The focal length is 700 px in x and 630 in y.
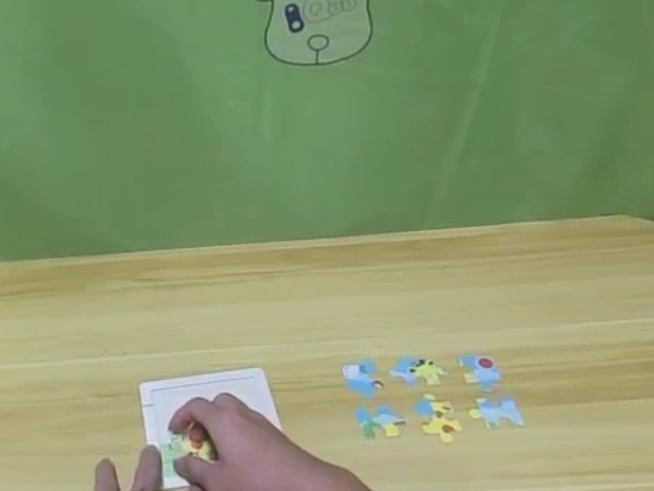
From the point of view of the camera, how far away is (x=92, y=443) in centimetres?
53.9

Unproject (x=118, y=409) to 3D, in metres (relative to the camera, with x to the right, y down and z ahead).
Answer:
(-0.176, 0.156, 0.568)

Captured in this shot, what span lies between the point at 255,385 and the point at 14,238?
303 mm

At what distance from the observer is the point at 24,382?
1.871 feet

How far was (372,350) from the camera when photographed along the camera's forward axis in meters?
0.64

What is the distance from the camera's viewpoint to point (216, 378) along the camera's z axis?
59.1cm

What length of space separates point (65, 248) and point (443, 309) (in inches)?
15.01

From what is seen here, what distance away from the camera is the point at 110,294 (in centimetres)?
66.2

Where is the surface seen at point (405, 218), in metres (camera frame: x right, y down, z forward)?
(0.080, -0.030, 0.774)

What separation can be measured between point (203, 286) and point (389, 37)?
29.8 cm

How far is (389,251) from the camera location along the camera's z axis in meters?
0.75

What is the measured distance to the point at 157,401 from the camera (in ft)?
1.85

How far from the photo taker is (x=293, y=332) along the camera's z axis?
648 mm

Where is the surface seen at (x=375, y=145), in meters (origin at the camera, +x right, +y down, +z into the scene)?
(0.042, -0.102, 0.680)

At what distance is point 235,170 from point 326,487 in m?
0.34

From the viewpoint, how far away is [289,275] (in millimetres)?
703

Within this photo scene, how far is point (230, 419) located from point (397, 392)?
0.17 m
